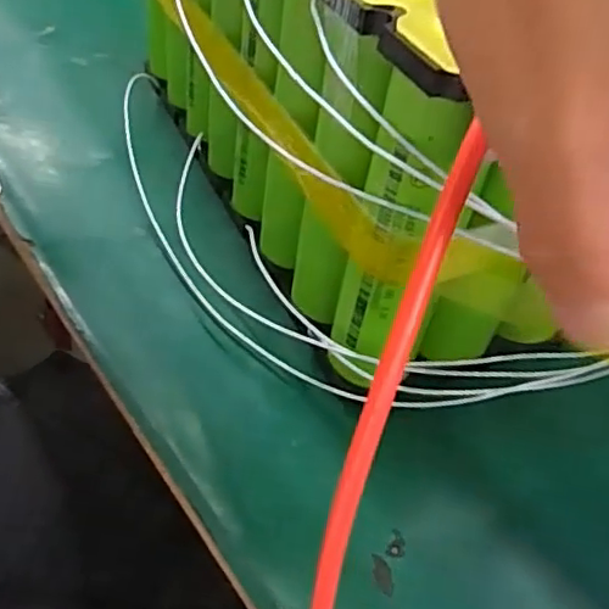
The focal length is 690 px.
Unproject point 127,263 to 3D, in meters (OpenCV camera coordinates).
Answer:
(-0.086, -0.020, 0.323)

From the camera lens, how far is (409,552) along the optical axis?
24.4cm

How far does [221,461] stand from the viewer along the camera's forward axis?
263 mm

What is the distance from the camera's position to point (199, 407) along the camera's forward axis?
27.4 cm

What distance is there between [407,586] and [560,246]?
138 millimetres

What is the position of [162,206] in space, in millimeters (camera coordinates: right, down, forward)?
(-72, -49, 338)

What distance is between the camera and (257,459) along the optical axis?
0.864 feet

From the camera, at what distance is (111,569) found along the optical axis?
39.9 cm

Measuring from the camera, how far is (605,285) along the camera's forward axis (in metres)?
0.152

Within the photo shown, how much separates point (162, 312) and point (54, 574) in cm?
19.8

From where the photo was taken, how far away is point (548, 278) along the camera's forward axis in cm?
15.5

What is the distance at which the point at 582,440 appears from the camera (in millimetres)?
283

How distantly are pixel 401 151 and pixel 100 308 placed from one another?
0.533 ft

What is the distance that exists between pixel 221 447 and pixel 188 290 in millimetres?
79

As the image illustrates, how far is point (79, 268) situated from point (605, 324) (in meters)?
0.232

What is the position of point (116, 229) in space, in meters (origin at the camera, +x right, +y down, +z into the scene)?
(-0.096, -0.038, 0.337)

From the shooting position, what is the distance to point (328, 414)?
0.272m

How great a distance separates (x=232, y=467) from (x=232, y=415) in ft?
0.068
